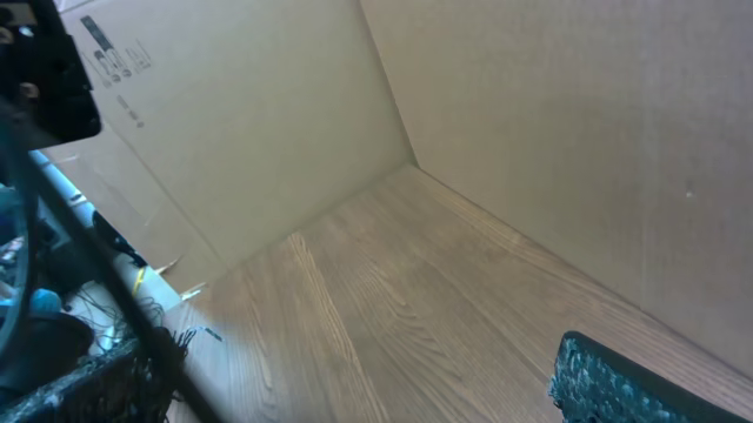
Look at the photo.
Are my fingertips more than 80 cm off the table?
no
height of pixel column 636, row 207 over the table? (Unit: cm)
18.8 cm
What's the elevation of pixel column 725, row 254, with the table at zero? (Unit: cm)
17.5 cm
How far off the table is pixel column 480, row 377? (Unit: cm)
0.0 cm
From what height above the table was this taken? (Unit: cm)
52.2 cm
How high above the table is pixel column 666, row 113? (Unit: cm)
31.2 cm
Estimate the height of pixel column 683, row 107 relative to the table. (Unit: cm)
32.1 cm
